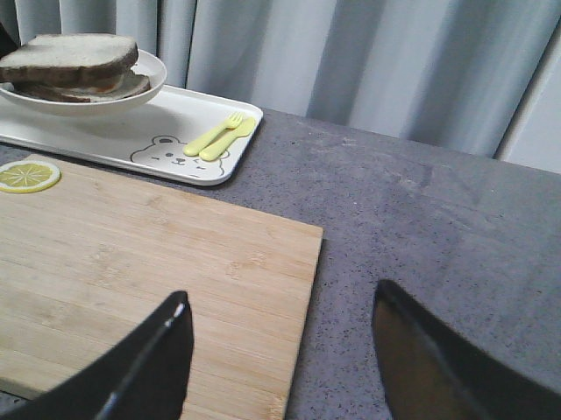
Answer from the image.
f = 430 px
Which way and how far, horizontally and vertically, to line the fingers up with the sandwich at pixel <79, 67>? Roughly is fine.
22 cm left and 4 cm up.
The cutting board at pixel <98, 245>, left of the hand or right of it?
I'd say left.
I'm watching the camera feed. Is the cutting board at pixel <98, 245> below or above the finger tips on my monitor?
The cutting board at pixel <98, 245> appears above the finger tips in the image.
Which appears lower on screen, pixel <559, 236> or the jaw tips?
In the 2D image, the jaw tips appear lower than pixel <559, 236>.
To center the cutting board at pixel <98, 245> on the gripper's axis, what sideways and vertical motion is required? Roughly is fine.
Go 16 cm left and 9 cm down.
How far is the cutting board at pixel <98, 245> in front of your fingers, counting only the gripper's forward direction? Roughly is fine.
Around 23 cm to go.
